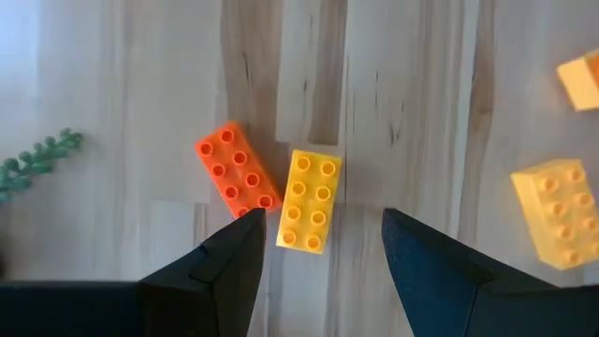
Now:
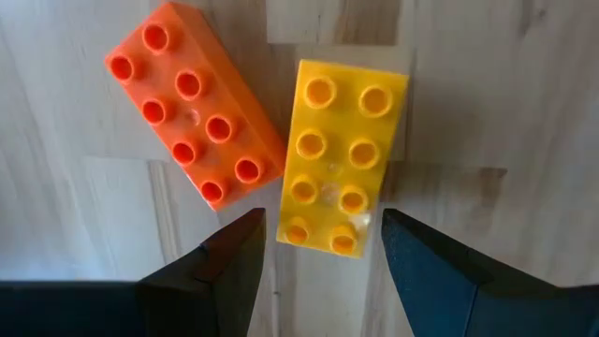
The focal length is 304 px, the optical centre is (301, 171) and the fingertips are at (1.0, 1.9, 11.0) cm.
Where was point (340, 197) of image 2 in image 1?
[312, 216]
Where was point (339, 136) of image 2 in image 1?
[311, 184]
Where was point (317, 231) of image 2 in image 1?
[299, 237]
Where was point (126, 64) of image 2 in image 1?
[209, 147]
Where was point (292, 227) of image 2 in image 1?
[286, 234]
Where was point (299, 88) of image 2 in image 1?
[293, 161]
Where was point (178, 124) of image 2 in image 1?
[229, 177]
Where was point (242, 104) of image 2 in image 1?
[263, 169]
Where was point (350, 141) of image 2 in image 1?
[316, 187]
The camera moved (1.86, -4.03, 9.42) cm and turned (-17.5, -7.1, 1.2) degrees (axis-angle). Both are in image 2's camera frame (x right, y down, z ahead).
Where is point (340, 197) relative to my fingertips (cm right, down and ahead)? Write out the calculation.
Same point in image 1: (312, 216)
Lens distortion: small
Corrected for the turn = (312, 216) rotated by (17.5, 7.1, -1.2) degrees = (350, 122)
Disparity in y = 122 - 197 = -75 px
Pixels from centre = 122 - 171 = -49 px
Depth = (focal length * move down - pixels from centre * move ahead) / disparity = (304 * (-4.03) - (-49) * 9.42) / (-75) = (-1225.12 - (-461.58)) / (-75) = -763.54 / (-75) = 10.2 cm
Right of the camera = (x - centre x) * depth / focal length = (340 - 301) * 10.2 / 304 = 1.3 cm
Down from the camera = (y - centre y) * depth / focal length = (197 - 171) * 10.2 / 304 = 0.9 cm
From the fingertips = (right, down, depth) - fingertips = (1.3, 0.9, 10.2) - (1.0, 1.9, 11.0) = (0.3, -1.0, -0.8) cm
Would the fingertips close on that exact spot? maybe
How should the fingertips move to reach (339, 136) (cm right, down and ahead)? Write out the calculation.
Same point in image 1: (311, 184)
Lens distortion: small
Corrected for the turn = (311, 184) rotated by (17.5, 7.1, -1.2) degrees = (350, 88)
Disparity in y = 88 - 136 = -48 px
Pixels from centre = 88 - 171 = -83 px
Depth = (focal length * move down - pixels from centre * move ahead) / disparity = (304 * (-4.03) - (-83) * 9.42) / (-48) = (-1225.12 - (-781.86)) / (-48) = -443.26 / (-48) = 9.2 cm
Right of the camera = (x - centre x) * depth / focal length = (339 - 301) * 9.2 / 304 = 1.1 cm
Down from the camera = (y - centre y) * depth / focal length = (136 - 171) * 9.2 / 304 = -1.1 cm
From the fingertips = (right, down, depth) - fingertips = (1.1, -1.1, 9.2) - (1.0, 1.9, 11.0) = (0.1, -3.0, -1.8) cm
Would the fingertips close on that exact spot? no
